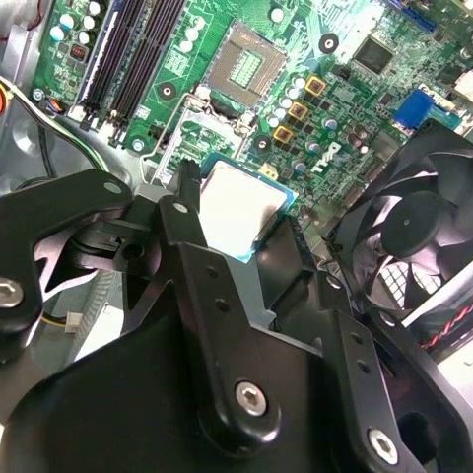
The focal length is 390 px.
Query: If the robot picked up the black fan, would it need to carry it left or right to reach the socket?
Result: left
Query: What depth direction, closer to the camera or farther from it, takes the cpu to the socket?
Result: farther
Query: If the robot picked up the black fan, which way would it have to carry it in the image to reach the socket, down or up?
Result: up
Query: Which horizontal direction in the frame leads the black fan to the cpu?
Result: left
